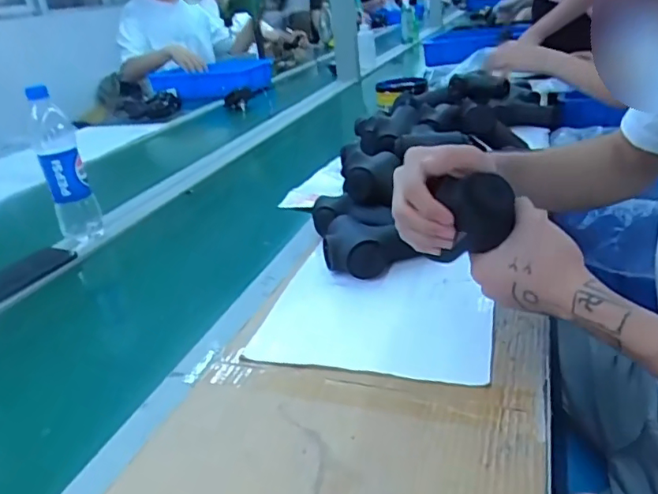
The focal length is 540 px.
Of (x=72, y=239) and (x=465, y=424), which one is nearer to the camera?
(x=465, y=424)

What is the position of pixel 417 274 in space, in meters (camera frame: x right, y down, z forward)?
(0.101, 0.031, 0.619)

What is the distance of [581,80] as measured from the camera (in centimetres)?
144.5

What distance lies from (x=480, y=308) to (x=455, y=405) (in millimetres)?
194

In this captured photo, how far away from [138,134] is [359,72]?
0.92 m

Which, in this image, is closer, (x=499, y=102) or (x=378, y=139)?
(x=378, y=139)

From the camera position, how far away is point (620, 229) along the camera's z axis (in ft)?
2.44

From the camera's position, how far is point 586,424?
0.65 meters

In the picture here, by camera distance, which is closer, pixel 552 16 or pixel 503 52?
pixel 503 52

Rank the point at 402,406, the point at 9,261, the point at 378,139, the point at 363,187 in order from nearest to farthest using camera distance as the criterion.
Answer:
the point at 402,406
the point at 363,187
the point at 378,139
the point at 9,261

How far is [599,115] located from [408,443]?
1.07 meters

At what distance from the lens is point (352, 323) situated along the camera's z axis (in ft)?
2.13

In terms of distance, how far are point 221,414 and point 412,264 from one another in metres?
0.28

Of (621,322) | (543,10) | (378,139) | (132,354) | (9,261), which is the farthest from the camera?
(543,10)

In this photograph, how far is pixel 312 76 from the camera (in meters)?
2.41

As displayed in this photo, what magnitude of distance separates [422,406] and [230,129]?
158.7 centimetres

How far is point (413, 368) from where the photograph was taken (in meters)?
0.65

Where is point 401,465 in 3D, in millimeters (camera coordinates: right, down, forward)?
(53, 158, 393)

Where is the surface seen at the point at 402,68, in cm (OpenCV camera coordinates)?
(35.8, -86.7, 263.5)

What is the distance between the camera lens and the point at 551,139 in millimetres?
1172

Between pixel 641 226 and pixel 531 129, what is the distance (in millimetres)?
461

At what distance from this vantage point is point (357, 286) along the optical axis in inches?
25.14

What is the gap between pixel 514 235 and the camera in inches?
18.22
